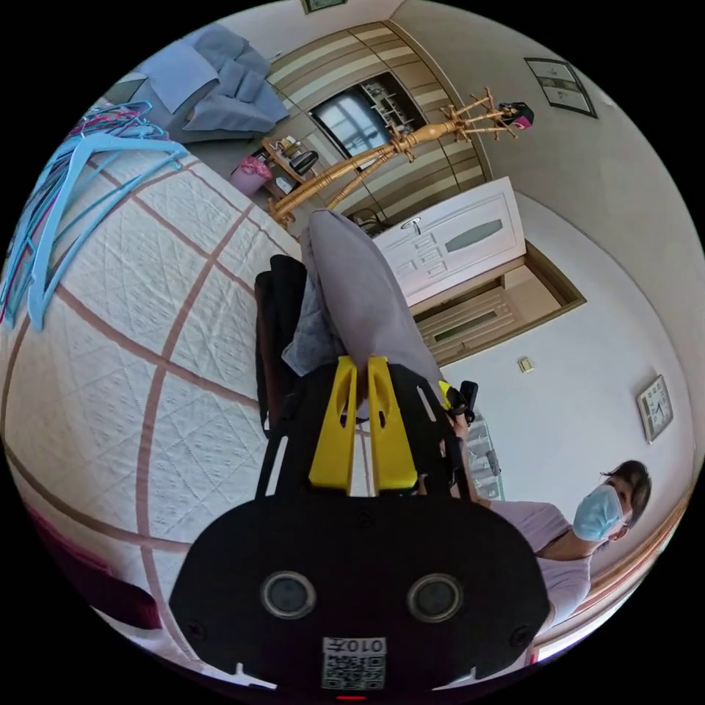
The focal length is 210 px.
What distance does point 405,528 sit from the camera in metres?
0.043

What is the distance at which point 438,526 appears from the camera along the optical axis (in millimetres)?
43

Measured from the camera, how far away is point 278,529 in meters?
0.042

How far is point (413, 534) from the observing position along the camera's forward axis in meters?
0.041

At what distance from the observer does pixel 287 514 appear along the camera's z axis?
4.7cm

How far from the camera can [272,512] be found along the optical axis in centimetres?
4.7

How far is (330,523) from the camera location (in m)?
0.045

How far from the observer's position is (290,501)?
50 mm
